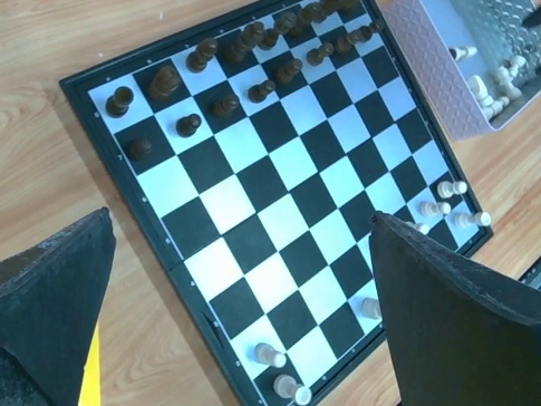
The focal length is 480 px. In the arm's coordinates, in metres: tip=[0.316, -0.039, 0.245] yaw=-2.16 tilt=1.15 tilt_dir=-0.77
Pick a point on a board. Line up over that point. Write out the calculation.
Board: at (255, 196)
Where the gripper would land: (122, 251)
Gap right in the picture ≈ 0.101 m
Gap up in the picture ≈ 0.047 m
Picture right, in the arm's axes = (cos(yaw), sin(yaw)) = (cos(-2.16), sin(-2.16)) = (-0.556, -0.831)
Picture up, in the arm's axes = (-sin(yaw), cos(yaw)) = (0.831, -0.556)
Move = gap right × picture right + gap up × picture up = 0.101 × (-0.556, -0.831) + 0.047 × (0.831, -0.556) = (-0.017, -0.110) m
Target = tip + move = (0.316, -0.039) + (-0.017, -0.110) = (0.299, -0.149) m
Length of the move = √((-0.017)² + (-0.110)²) = 0.111 m
Lined up before the move (within 0.02 m)? 0.111 ≥ 0.02, so no
